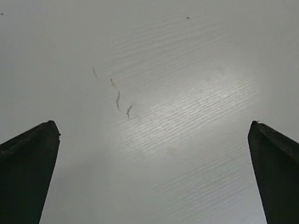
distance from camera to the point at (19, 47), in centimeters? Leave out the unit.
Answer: 36.6
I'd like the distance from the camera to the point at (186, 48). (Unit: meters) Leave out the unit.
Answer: 0.409
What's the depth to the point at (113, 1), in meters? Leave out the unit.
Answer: 0.397
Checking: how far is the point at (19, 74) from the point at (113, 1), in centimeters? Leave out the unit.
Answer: 13.8
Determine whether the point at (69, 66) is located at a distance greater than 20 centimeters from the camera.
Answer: yes
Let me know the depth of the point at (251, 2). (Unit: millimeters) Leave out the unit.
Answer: 439
